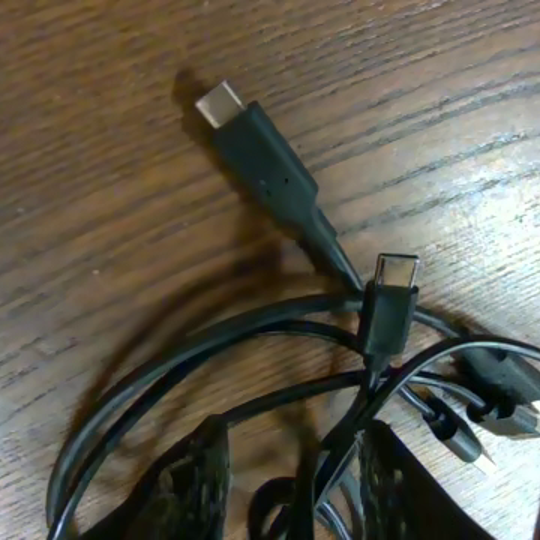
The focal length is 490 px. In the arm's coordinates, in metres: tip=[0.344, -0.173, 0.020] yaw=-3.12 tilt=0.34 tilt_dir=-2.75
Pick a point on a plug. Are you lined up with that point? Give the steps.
Plug: pixel (261, 150)
Spot straight below the gripper: (262, 361)
Error right in the image ≈ -0.001 m
Error up in the image ≈ 0.054 m
Image right, in the arm's axes = (cos(yaw), sin(yaw)) = (cos(-3.12), sin(-3.12)) = (-1.000, -0.022)
Image up, in the arm's axes = (-sin(yaw), cos(yaw)) = (0.022, -1.000)
Move = error right × image right + error up × image up = -0.001 × (-1.000, -0.022) + 0.054 × (0.022, -1.000) = (0.002, -0.054) m
Target = tip + move = (0.344, -0.173) + (0.002, -0.054) = (0.346, -0.227) m
Length of the move = √(0.002² + (-0.054)²) = 0.054 m
Lined up (within 0.02 m)? 0.054 ≥ 0.02, so no
